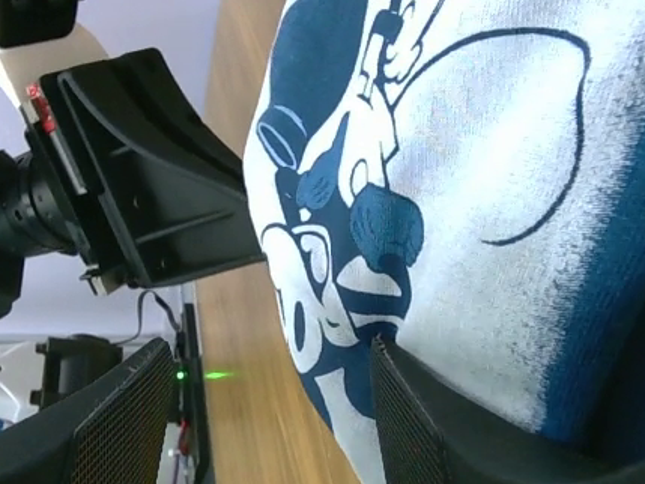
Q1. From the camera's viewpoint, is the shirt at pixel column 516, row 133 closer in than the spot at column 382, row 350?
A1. yep

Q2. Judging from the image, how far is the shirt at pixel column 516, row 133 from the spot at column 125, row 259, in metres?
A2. 0.203 m

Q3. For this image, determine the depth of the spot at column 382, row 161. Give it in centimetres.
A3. 13.8 cm

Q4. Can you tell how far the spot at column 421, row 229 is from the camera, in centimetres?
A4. 12.6 cm

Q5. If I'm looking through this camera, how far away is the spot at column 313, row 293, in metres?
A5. 0.160 m

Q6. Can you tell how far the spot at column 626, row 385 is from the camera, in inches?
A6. 3.8 in

